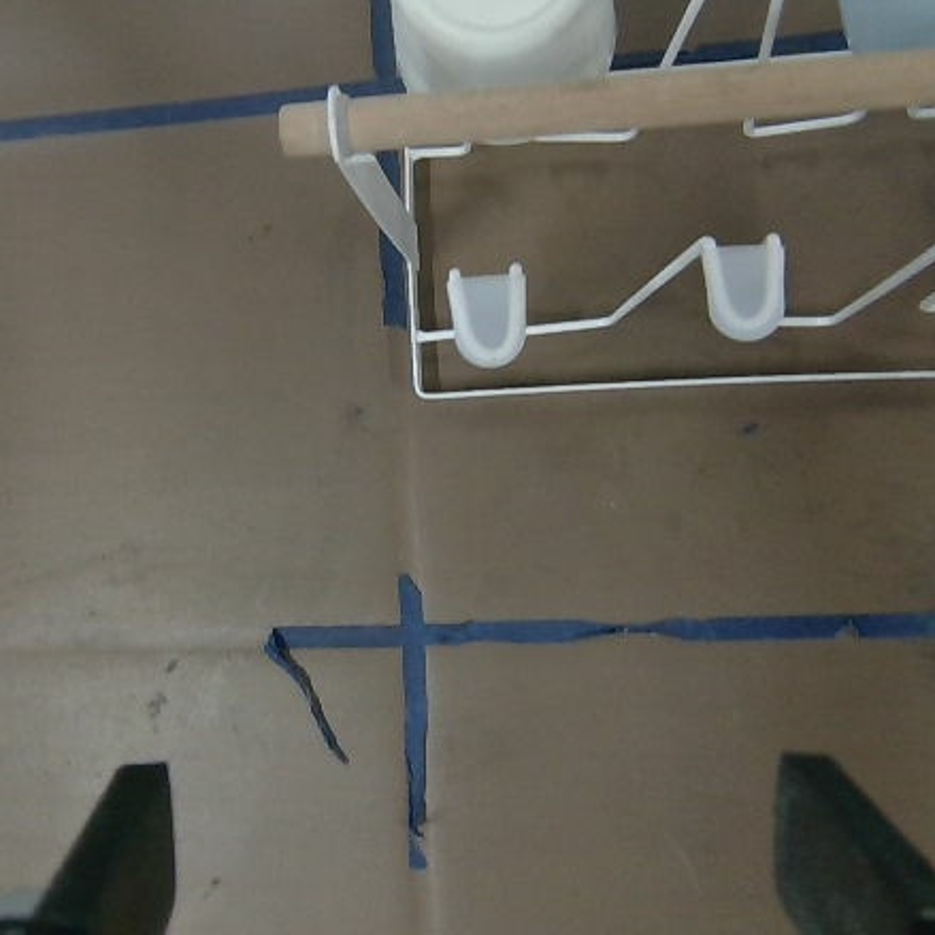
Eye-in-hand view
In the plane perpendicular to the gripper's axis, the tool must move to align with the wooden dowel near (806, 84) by 0.09 m to the right and 0.13 m up.
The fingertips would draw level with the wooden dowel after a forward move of 0.10 m.
